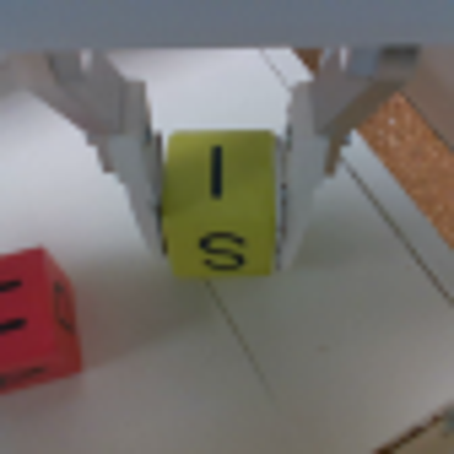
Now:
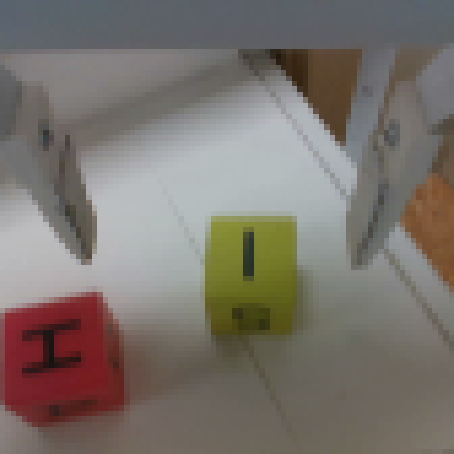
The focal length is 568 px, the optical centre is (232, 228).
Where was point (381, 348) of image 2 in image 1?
[359, 292]
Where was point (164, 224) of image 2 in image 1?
hidden
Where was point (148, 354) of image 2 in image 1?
[105, 311]
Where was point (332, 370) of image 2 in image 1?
[308, 318]
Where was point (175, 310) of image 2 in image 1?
[133, 262]
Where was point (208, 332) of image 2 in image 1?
[170, 284]
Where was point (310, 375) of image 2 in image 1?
[285, 325]
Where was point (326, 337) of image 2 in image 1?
[301, 284]
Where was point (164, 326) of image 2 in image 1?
[121, 280]
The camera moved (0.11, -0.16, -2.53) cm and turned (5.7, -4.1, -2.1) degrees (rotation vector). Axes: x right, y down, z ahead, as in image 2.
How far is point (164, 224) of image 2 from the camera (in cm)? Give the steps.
In image 1: hidden, so can't triangulate
Estimated depth ≈ 25.7 cm
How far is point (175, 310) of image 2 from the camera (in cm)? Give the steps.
In image 1: (133, 262)
Lens distortion: small
With the camera's turn undone = (133, 262) rotated by (-5.7, 4.1, 2.1) degrees = (171, 316)
Parallax in y = 316 - 310 = 6 px, too small to triangulate
Estimated depth ≈ 23.6 cm
